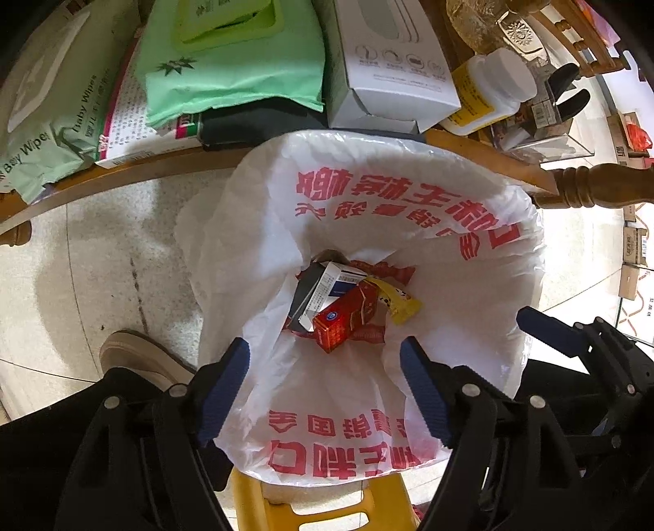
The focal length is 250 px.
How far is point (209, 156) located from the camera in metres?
0.142

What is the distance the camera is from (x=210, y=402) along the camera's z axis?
70mm

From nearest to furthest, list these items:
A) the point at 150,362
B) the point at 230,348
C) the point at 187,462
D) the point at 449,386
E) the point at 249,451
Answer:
the point at 187,462 < the point at 449,386 < the point at 230,348 < the point at 249,451 < the point at 150,362

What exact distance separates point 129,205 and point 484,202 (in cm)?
41.8

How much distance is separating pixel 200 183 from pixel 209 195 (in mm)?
227

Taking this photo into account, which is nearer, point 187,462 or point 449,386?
point 187,462

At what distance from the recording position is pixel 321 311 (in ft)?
0.915

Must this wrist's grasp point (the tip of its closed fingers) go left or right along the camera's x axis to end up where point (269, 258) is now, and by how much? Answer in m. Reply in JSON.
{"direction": "left", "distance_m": 0.028}

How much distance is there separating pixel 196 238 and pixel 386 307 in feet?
0.829

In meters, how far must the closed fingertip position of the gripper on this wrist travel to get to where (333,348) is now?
0.177

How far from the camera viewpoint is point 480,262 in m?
0.188

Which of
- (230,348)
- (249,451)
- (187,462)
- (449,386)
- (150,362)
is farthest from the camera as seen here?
(150,362)

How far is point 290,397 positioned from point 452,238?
0.697ft

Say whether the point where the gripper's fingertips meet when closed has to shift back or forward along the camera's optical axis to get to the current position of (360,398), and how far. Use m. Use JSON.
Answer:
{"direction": "forward", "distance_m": 0.089}

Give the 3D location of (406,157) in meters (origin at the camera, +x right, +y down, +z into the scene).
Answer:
(0.043, -0.062, 0.116)

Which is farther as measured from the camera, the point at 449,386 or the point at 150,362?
the point at 150,362

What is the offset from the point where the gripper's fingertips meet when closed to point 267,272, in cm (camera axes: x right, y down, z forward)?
(-3.0, -3.6, 0.2)

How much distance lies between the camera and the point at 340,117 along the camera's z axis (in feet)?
0.380

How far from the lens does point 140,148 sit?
0.112 metres

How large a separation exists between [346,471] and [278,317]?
12.9cm

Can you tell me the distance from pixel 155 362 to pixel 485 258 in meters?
0.409

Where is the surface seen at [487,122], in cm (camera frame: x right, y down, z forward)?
(11.8, -11.0, 12.8)

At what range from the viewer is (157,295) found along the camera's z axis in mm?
305

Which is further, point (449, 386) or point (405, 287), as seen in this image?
point (405, 287)

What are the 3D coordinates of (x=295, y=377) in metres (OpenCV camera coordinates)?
(-0.030, 0.106, 0.244)

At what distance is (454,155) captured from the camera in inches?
4.47

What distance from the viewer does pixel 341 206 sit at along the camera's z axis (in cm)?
17.9
